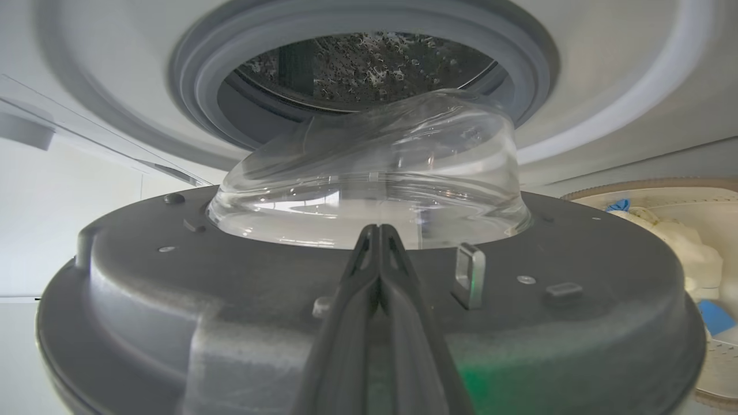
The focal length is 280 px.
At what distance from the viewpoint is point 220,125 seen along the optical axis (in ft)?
0.849

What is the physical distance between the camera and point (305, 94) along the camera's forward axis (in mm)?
355

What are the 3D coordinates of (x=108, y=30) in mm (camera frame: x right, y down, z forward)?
(-146, -111, 152)

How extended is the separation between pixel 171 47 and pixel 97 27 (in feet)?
0.123

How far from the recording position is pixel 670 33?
127 mm

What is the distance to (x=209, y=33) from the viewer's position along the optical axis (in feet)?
0.509

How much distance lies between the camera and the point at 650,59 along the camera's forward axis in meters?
0.148

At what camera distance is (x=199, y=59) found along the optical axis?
0.573ft

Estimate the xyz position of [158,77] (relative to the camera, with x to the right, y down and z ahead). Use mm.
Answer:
(-146, -105, 194)

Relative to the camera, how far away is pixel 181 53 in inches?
6.73

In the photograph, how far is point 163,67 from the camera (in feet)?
0.604

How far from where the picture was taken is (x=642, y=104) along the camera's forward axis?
0.609 ft

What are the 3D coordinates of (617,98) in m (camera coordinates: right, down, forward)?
(0.174, -0.089, 0.190)
